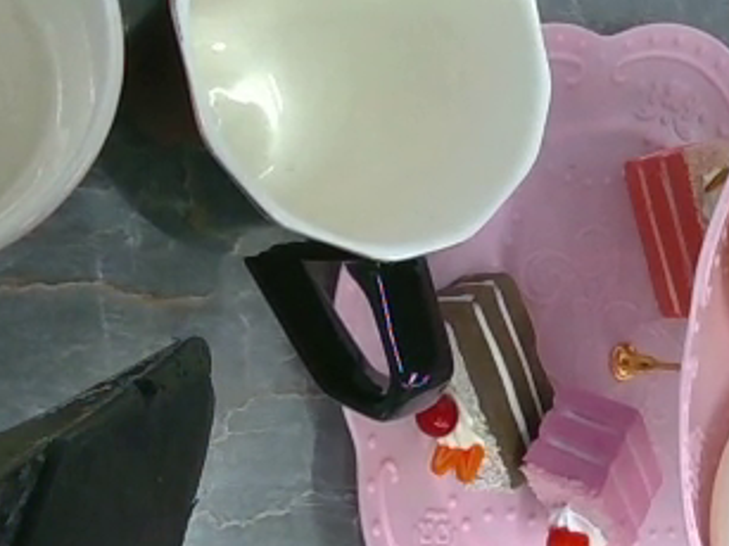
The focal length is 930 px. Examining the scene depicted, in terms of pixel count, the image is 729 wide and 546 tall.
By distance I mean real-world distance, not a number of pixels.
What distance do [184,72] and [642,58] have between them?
0.231 meters

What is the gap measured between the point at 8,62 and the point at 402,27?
0.089 metres

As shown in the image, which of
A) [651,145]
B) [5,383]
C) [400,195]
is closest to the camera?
[400,195]

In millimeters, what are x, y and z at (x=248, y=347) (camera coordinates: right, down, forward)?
(-34, 22, 288)

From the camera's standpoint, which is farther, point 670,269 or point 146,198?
point 670,269

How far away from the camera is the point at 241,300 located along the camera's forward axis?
287 millimetres

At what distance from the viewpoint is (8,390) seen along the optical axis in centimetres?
25.7

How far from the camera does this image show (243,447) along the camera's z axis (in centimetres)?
28.6

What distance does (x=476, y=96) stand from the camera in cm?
21.1

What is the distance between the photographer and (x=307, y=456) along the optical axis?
0.970 ft

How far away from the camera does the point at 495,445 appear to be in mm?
293

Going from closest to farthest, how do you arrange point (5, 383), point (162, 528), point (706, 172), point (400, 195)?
point (162, 528) → point (400, 195) → point (5, 383) → point (706, 172)

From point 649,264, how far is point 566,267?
1.58 inches

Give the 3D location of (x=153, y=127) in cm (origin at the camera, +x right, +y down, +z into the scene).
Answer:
(-4.2, -2.9, 19.2)

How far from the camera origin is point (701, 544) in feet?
0.672

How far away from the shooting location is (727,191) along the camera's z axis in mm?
215

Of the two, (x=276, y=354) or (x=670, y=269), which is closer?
(x=276, y=354)

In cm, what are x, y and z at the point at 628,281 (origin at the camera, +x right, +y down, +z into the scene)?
(10.3, 0.3, 35.3)

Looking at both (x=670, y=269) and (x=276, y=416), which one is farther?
(x=670, y=269)

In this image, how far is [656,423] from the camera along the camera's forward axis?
0.359 metres

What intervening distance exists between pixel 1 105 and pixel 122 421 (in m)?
0.133

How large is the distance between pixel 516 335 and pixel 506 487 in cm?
4.9

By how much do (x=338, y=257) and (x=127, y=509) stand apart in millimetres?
86
